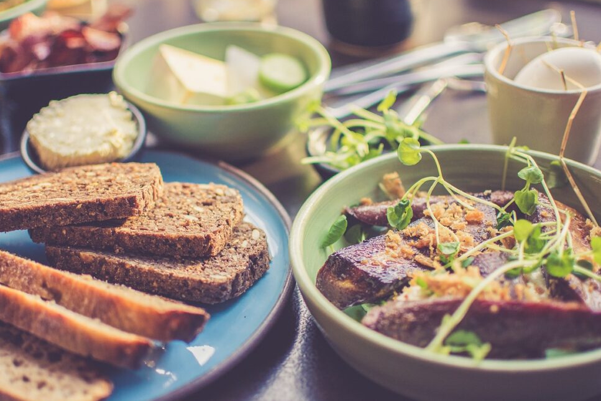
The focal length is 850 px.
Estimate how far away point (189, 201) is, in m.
0.437
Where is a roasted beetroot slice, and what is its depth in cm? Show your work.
Position in the image: (419, 207)
Opposite edges: (347, 214), (511, 198)
Size in pixels = √((511 − 347)² + (214 − 198)²) = 165 px
Physical size ≈ 8.0 cm
Depth = focal length × physical size / size in pixels = 850 × 8.0 / 165 = 41.2 cm
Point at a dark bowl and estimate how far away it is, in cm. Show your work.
Position in the image: (54, 81)
Opposite edges: (0, 92), (113, 66)
Size in pixels = √((113 − 0)² + (92 − 66)²) = 116 px
Physical size ≈ 7.2 cm
Depth = focal length × physical size / size in pixels = 850 × 7.2 / 116 = 52.8 cm
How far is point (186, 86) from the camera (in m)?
0.498
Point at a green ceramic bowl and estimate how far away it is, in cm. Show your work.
Position in the image: (225, 119)
Opposite edges: (120, 91), (322, 84)
Size in pixels = √((322 − 120)² + (91 − 84)²) = 202 px
Physical size ≈ 11.7 cm
Depth = focal length × physical size / size in pixels = 850 × 11.7 / 202 = 49.2 cm
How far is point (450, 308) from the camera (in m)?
0.334
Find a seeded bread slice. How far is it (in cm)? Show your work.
Position in the image: (179, 271)
Opposite edges: (54, 265), (267, 268)
Size in pixels = √((267 − 54)² + (268 − 265)²) = 213 px
Physical size ≈ 10.0 cm
Depth = focal length × physical size / size in pixels = 850 × 10.0 / 213 = 39.9 cm
